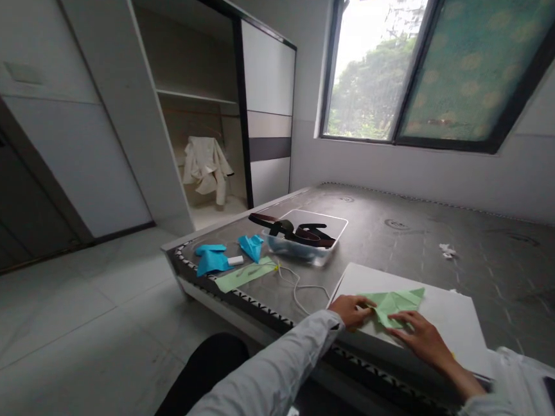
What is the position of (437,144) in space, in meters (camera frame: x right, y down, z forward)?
(1.194, -0.633, 1.267)

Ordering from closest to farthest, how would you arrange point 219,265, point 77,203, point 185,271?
point 219,265 → point 185,271 → point 77,203

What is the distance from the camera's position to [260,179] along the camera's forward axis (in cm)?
181.5

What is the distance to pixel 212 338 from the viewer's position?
20.54 inches

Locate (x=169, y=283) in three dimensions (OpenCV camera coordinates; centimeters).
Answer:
(-60.8, 58.1, 133.8)

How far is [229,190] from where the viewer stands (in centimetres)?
232.6

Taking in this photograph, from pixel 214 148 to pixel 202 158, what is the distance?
0.427 feet

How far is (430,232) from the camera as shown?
97.2 cm

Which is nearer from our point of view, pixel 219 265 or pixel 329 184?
pixel 219 265

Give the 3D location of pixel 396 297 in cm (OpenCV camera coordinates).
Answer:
(32.1, 31.8, 50.0)

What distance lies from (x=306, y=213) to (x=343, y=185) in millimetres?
954

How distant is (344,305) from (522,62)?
6.035ft

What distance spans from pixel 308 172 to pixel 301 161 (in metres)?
0.162

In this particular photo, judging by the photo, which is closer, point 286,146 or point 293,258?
point 293,258

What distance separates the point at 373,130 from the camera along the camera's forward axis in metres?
2.190

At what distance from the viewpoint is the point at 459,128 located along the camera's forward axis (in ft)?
3.677

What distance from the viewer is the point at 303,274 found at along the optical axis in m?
0.773

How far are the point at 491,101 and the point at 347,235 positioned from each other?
4.649 ft

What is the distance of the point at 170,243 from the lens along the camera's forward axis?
98.2 centimetres

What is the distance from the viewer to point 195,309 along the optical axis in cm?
113.1

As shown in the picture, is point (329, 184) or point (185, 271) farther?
point (329, 184)

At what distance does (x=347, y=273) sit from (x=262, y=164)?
55.39 inches

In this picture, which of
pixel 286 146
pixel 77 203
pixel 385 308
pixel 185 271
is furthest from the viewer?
pixel 286 146
